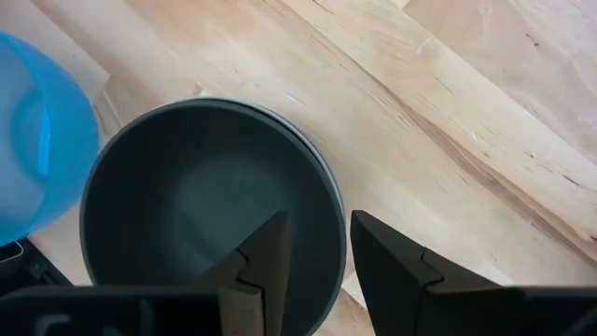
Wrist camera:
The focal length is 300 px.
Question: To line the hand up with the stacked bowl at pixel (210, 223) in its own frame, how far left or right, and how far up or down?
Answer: 7.1 cm to the left, then 5.4 cm down

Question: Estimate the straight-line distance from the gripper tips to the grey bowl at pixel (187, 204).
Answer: About 13.1 cm

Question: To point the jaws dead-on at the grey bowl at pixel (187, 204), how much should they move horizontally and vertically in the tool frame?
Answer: 8.6 cm to the left, then 4.0 cm down

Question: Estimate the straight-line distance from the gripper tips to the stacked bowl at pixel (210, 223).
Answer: About 12.7 cm

